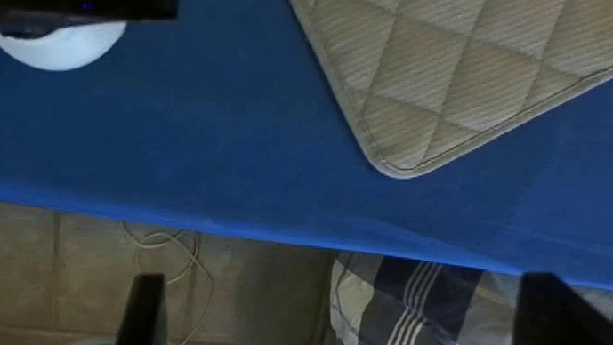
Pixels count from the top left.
> Is point (194, 278) further away from the camera than point (337, 187)? Return JSON.
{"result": true}
> which of point (217, 286) and point (126, 156) does the camera see from farther away
Return JSON.
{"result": "point (217, 286)"}
> What distance is point (256, 257) from the camera at? (Unit: centimetres) Return JSON.
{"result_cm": 146}
> Please tell me the depth of point (423, 124) as seen from the camera. (Unit: centimetres) Return JSON.
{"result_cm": 46}
> What is the distance between the camera and point (278, 37)? (Unit: centimetres) Return JSON.
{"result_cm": 43}
